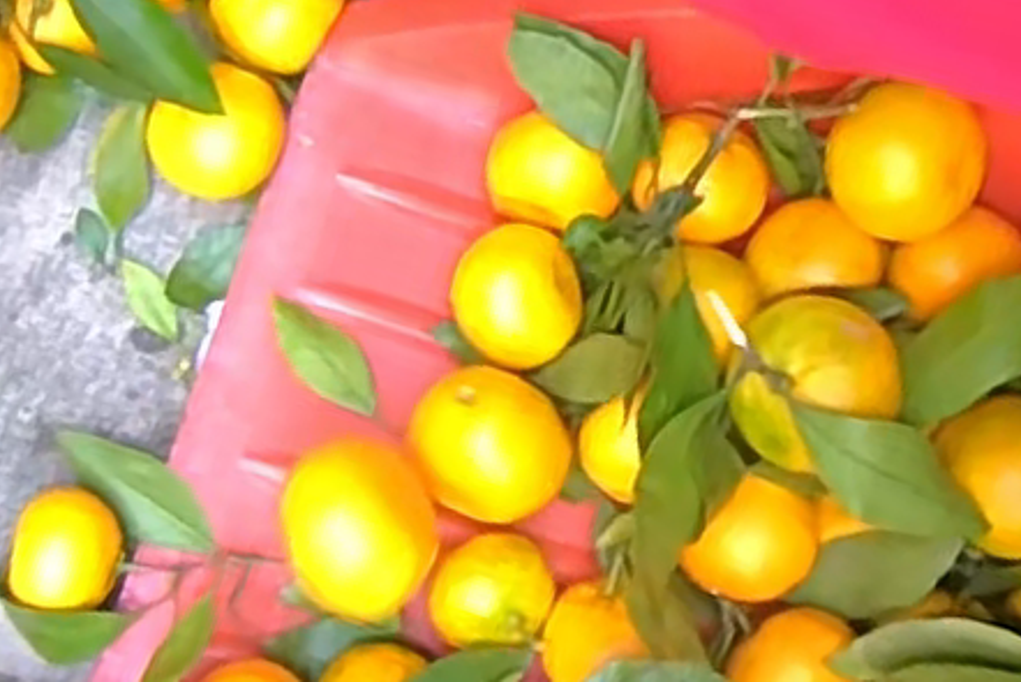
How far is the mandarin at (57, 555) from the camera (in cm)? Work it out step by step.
Edges: (64, 485), (64, 610)
Actual span ≈ 4.7 cm
Span in pixels = 610 − 485 = 125 px
Focal length ≈ 1410 px
Depth = focal length × actual span / span in pixels = 1410 × 4.7 / 125 = 53.0 cm
